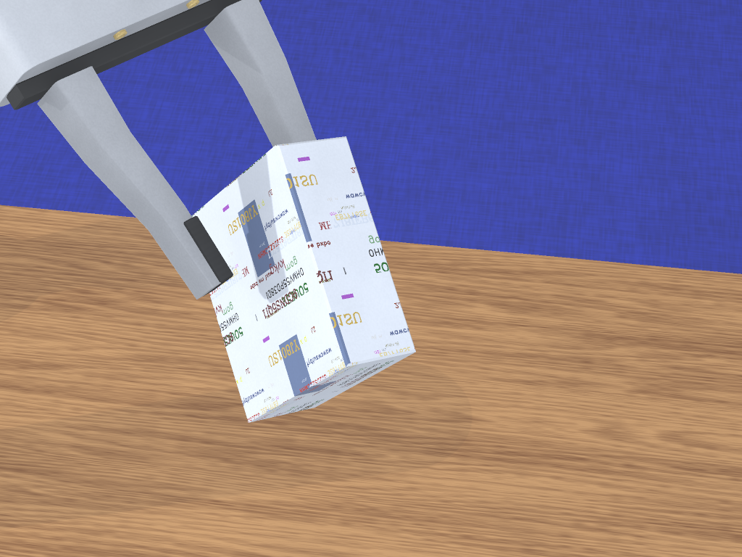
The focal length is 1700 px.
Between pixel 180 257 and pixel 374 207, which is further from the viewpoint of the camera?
pixel 374 207

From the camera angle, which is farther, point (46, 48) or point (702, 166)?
point (702, 166)

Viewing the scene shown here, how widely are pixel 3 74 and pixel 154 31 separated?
61 mm

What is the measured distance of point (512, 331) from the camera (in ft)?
3.539

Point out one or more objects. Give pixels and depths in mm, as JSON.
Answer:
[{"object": "box", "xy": [302, 280], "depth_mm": 584}]

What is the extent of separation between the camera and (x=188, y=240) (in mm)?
590

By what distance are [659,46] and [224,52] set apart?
2007mm

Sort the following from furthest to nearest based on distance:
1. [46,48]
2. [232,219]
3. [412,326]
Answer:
[412,326] → [232,219] → [46,48]

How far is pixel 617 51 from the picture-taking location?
2.556m

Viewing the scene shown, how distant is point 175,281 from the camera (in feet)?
3.639

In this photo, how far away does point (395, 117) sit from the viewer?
7.980 feet

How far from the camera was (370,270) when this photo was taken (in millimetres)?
587

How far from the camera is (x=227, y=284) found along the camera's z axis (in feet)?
2.055

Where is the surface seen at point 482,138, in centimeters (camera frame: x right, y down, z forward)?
(15.7, -19.7, 239.9)

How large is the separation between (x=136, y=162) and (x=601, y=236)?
5.602ft

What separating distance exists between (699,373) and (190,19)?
531 mm

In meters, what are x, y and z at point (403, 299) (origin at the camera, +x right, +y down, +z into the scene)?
(0.021, 0.014, 1.099)

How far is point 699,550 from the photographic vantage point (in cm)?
95.4
